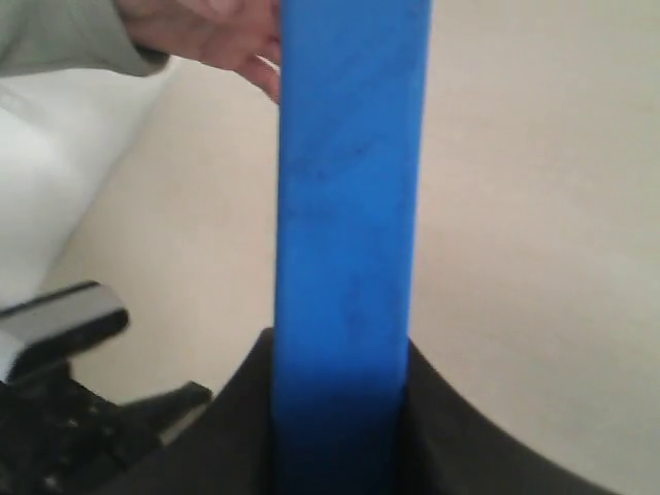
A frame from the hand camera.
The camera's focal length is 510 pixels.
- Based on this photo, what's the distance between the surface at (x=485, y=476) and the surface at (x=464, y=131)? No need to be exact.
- 368 mm
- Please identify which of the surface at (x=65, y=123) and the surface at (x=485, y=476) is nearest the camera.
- the surface at (x=485, y=476)
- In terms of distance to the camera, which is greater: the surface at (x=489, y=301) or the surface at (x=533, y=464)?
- the surface at (x=489, y=301)
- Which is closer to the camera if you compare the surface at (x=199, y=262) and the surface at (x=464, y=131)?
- the surface at (x=464, y=131)
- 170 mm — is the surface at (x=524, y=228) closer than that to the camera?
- no
